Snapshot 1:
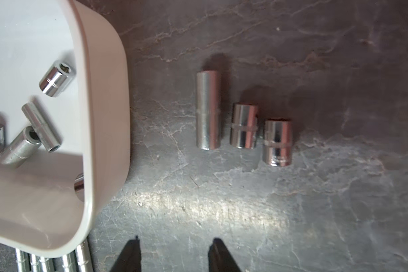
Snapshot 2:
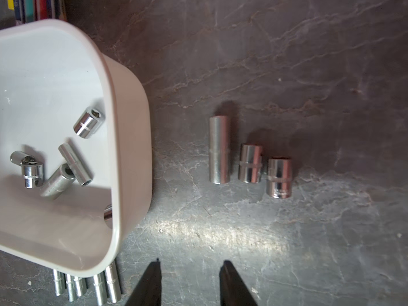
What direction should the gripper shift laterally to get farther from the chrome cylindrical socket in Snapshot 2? Left.
